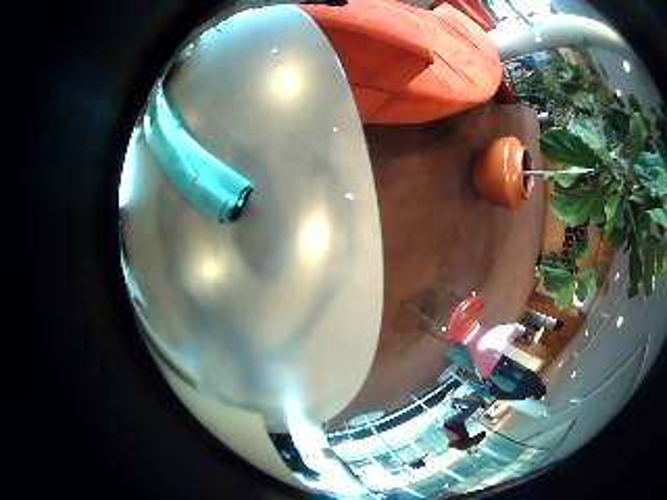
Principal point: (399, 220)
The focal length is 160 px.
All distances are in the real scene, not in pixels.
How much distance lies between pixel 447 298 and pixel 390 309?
2.261 ft

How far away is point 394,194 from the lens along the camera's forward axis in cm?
102.6

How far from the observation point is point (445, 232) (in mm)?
1329

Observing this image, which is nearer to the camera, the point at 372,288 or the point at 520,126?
the point at 372,288

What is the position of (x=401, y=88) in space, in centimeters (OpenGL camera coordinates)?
(0.2, 51.3, -49.4)

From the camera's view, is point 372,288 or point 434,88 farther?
point 434,88

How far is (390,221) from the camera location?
1038 millimetres

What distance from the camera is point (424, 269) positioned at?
1.260 meters

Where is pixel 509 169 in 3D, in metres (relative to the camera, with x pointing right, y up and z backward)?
(0.836, 0.387, -1.014)

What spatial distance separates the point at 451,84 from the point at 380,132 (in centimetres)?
51.0

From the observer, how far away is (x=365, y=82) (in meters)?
0.404

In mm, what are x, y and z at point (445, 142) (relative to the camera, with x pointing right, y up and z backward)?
(372, 649, -1200)

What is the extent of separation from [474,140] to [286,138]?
5.713ft

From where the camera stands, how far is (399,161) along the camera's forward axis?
39.68 inches

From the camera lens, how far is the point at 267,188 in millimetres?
91

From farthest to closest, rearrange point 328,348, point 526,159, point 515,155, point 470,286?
point 470,286 > point 526,159 > point 515,155 > point 328,348

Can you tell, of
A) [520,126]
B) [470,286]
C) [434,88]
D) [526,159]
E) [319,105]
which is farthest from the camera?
[520,126]

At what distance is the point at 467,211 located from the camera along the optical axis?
4.820 ft

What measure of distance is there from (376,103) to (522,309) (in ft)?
22.793

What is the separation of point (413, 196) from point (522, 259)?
3329mm

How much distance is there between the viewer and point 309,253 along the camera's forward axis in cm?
11.4

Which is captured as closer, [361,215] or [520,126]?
[361,215]

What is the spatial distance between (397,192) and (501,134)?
1.865 metres
